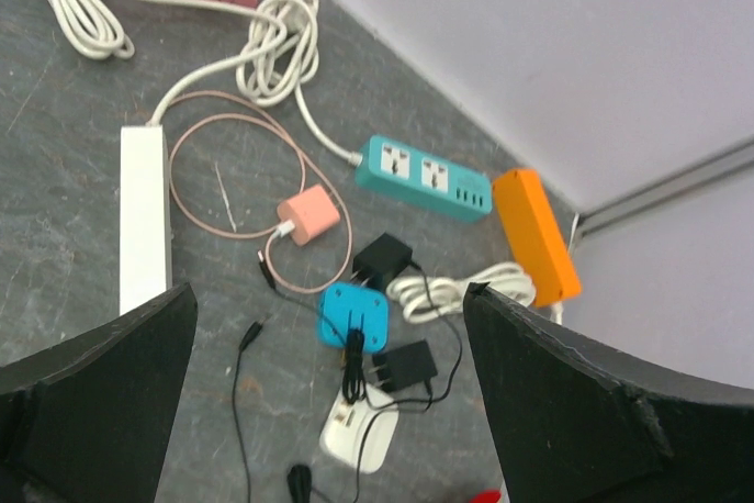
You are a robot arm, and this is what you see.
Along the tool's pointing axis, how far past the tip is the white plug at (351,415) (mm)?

53

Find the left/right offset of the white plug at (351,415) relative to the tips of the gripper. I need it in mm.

right by 16

